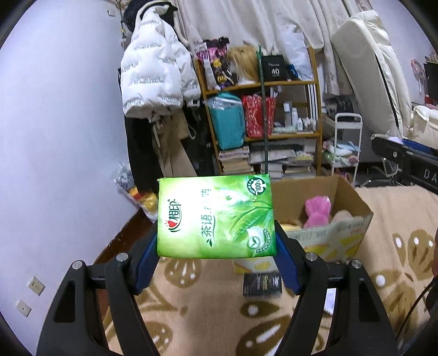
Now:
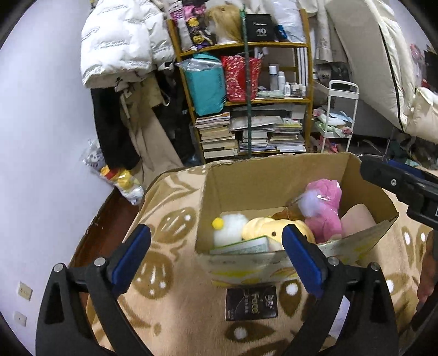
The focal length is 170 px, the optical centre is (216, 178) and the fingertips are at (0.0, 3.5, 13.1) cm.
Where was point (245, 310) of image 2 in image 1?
[257, 287]
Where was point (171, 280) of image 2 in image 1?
[200, 272]
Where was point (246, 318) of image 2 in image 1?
[258, 294]
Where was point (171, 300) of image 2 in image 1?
[198, 287]
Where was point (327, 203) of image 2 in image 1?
[319, 212]
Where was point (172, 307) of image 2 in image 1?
[198, 292]
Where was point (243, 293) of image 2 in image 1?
[256, 275]
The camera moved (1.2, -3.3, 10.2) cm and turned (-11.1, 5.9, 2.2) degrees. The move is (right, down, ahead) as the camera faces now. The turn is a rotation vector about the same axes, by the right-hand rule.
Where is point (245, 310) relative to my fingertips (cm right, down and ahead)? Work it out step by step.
In image 1: (257, 287)
Lens distortion: too large to triangulate
Depth by eye ≈ 15.4 cm
Right of the camera ≈ 3.4 cm
Down from the camera ≈ 15.7 cm
From the fingertips = (right, down, depth) - fingertips = (3.4, 15.7, 15.4) - (0.0, 3.5, 13.1) = (3.4, 12.2, 2.3) cm
Would closing now pinch that exact spot? no
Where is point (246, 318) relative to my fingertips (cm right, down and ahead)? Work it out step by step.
In image 1: (258, 294)
Lens distortion: too large to triangulate
Depth by eye ≈ 14.6 cm
Right of the camera ≈ 3.5 cm
Down from the camera ≈ 16.5 cm
From the fingertips = (right, down, depth) - fingertips = (3.5, 16.5, 14.6) - (0.0, 3.5, 13.1) = (3.5, 13.0, 1.5) cm
Would closing now pinch that exact spot? no
